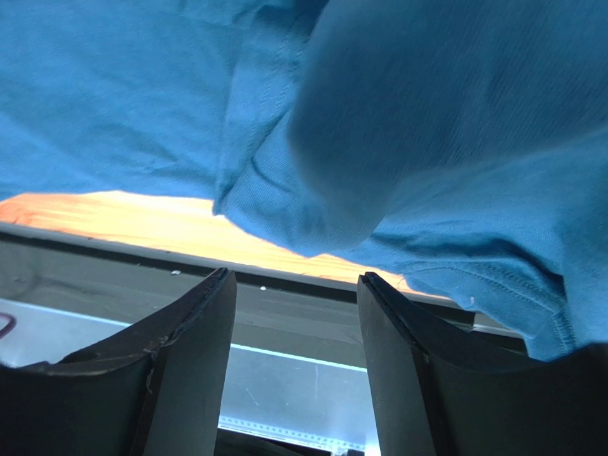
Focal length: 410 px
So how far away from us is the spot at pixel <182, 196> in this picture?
About 23.3 cm
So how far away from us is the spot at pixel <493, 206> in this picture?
About 17.3 cm
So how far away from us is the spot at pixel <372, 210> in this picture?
About 15.4 cm
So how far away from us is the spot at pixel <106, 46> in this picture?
About 16.7 cm
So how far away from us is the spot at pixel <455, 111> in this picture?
About 13.4 cm
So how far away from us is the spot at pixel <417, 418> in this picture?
About 7.5 cm
